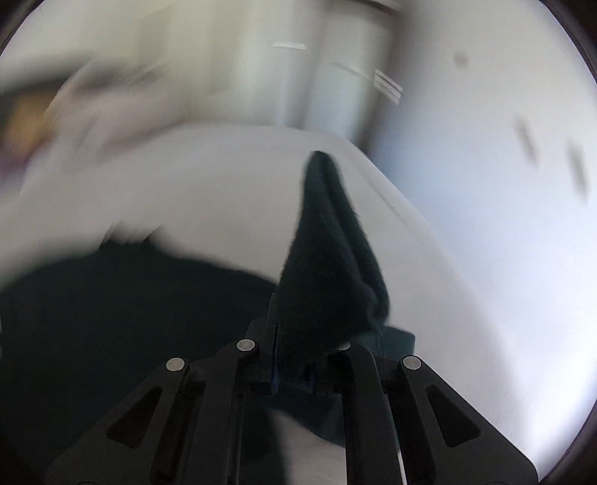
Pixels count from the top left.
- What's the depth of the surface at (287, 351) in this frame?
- about 8.0 centimeters
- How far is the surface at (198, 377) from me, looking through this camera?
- about 6.3 centimeters
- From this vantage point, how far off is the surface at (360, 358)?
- about 6.9 centimeters
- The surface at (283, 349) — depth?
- about 8.1 centimeters
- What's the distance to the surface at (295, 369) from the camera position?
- about 7.8 centimeters
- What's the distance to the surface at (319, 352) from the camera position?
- about 7.8 centimeters
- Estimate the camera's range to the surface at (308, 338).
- about 8.2 centimeters
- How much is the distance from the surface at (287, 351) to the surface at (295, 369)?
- about 0.8 centimeters
